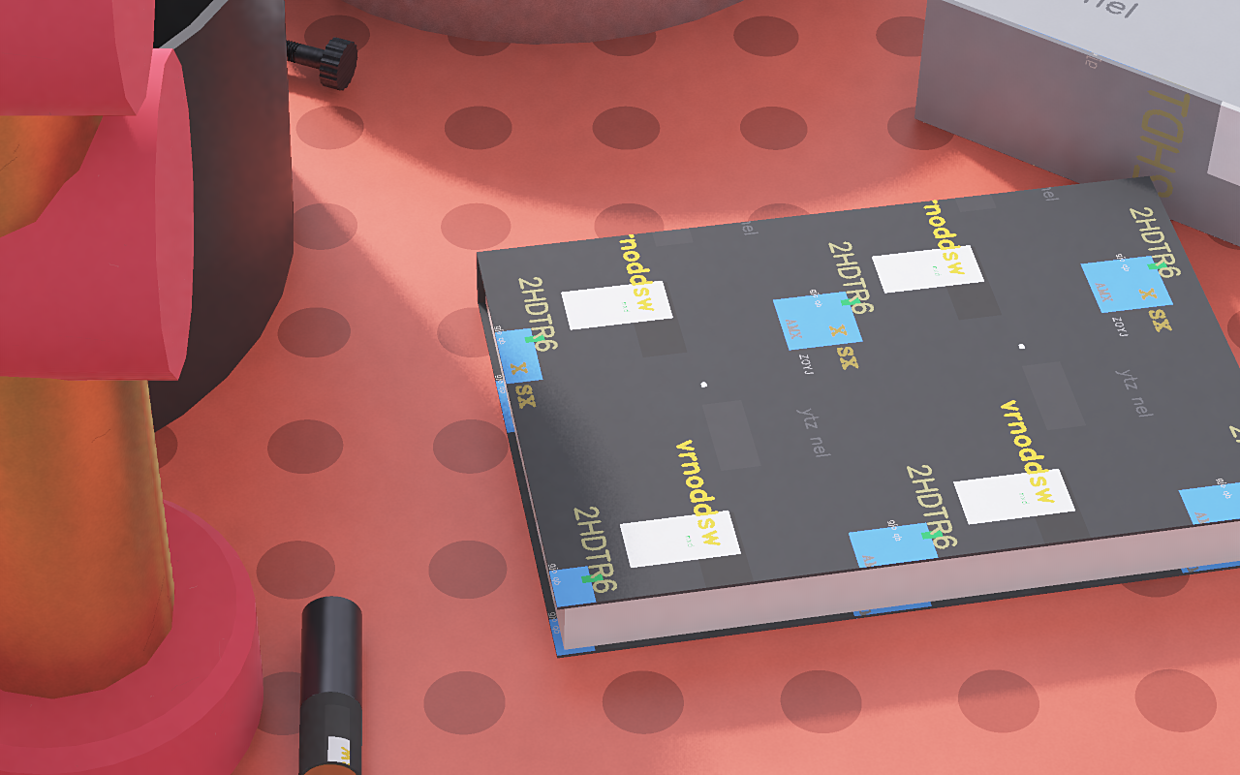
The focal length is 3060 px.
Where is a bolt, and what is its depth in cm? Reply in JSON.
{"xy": [327, 61], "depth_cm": 86.6}
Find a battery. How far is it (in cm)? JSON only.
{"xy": [330, 688], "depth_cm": 70.0}
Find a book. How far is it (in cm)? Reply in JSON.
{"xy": [862, 413], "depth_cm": 76.0}
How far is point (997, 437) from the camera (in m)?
0.755
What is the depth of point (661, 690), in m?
0.720
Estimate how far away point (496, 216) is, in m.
0.838
